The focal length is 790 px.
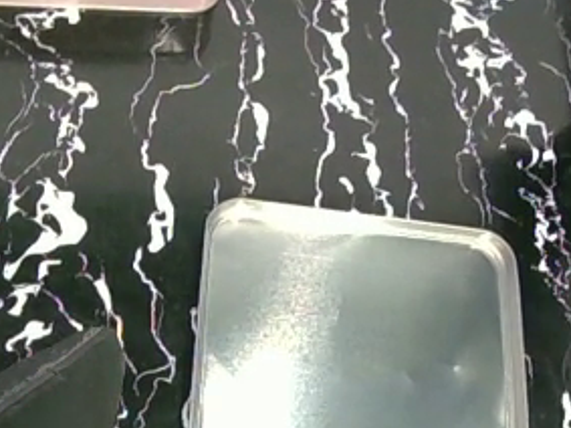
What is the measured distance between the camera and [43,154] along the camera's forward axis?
44.1 centimetres

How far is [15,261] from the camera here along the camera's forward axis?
16.29 inches

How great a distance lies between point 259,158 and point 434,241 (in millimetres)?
116

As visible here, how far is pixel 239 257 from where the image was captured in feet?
1.446

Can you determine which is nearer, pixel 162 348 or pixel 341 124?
pixel 162 348

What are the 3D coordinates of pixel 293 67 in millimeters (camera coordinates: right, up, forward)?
(6, 91, 500)

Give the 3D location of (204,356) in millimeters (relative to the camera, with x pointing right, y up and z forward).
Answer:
(-42, -75, 414)

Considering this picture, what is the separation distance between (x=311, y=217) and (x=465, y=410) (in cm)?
14.0

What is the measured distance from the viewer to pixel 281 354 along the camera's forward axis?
1.388ft

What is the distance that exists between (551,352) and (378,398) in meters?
0.116

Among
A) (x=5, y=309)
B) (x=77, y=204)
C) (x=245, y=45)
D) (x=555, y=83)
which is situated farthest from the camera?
(x=555, y=83)

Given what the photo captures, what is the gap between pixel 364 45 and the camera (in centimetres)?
52.0

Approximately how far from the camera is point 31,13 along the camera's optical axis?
475 millimetres

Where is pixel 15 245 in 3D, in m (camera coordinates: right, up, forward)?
(-0.138, -0.017, 0.417)

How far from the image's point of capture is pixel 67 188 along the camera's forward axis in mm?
436

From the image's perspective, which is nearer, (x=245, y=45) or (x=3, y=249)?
(x=3, y=249)

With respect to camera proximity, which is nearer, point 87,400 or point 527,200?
point 87,400

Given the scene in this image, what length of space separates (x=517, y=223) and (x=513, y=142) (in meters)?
0.059

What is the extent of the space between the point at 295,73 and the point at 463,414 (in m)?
0.231

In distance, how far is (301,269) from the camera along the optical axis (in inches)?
17.54

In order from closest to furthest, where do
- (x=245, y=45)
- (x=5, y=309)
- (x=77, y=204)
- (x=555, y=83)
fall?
(x=5, y=309)
(x=77, y=204)
(x=245, y=45)
(x=555, y=83)

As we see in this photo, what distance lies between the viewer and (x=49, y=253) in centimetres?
41.9
